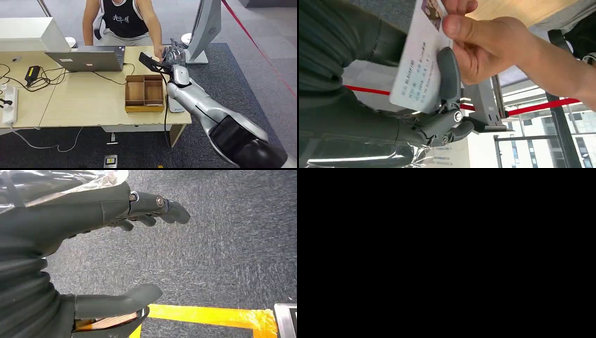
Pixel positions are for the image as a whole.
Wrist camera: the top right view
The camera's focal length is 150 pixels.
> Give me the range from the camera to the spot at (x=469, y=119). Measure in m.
1.252 m.
